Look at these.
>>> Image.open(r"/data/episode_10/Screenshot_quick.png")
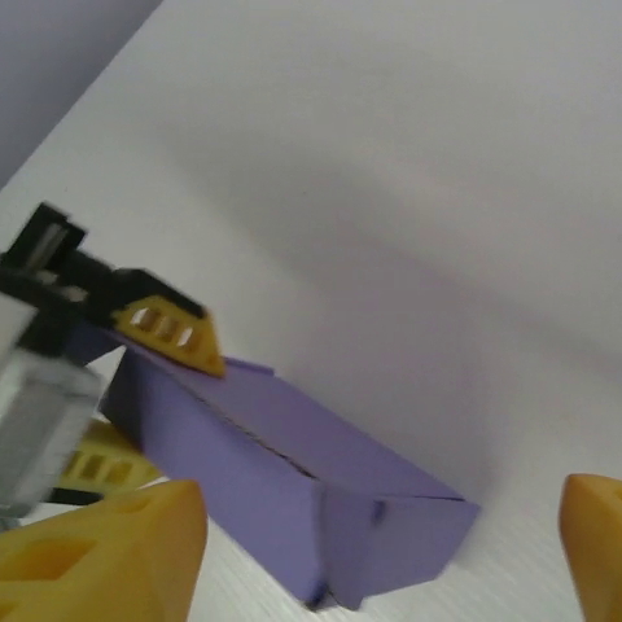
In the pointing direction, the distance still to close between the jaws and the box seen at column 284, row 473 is 52 mm.
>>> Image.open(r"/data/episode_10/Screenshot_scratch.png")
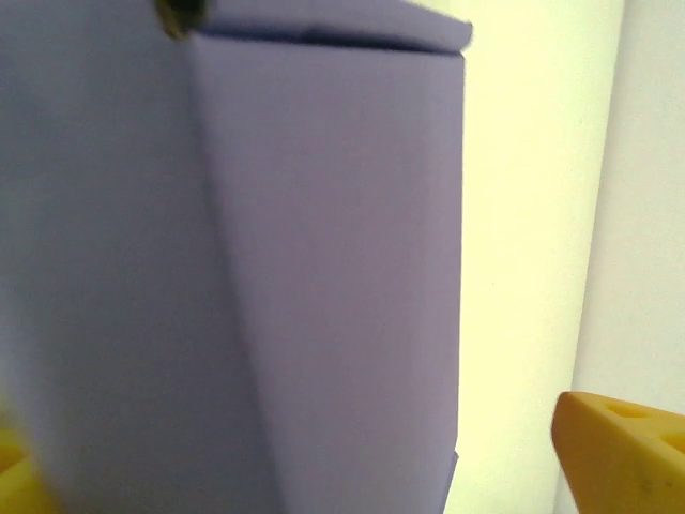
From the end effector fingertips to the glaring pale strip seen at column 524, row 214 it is 224 mm.
